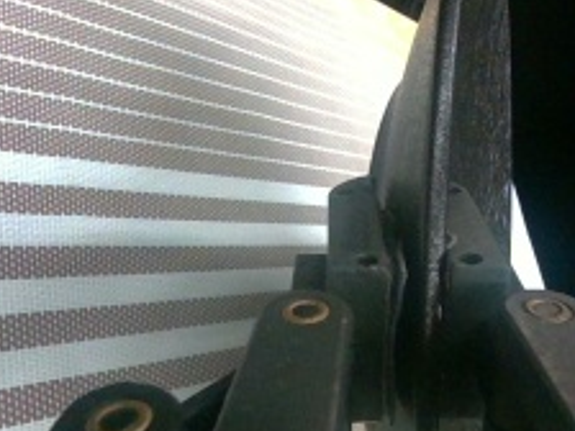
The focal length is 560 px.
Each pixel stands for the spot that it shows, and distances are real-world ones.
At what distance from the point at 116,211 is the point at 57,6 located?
8.9 centimetres

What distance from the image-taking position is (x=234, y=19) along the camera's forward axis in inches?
12.34

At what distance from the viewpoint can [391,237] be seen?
96mm

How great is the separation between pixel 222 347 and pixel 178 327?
22 mm

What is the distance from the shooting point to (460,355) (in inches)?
3.19

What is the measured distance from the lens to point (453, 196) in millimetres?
107

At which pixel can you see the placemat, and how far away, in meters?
(57, 91), 0.224 meters

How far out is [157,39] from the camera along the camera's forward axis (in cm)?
26.8

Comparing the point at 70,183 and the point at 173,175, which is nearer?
the point at 70,183

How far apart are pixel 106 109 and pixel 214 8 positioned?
0.333 ft

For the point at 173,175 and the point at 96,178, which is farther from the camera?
the point at 173,175

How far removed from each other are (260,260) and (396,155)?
0.559 ft

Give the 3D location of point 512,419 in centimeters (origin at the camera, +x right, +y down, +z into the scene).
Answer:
(2.9, 2.6, 7.0)

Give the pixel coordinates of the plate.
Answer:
(465, 91)

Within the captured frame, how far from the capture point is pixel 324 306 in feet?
0.248

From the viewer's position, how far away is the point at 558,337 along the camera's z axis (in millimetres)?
66

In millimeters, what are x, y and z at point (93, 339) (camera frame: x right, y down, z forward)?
(-67, 44, 203)

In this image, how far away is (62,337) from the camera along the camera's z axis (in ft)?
0.644
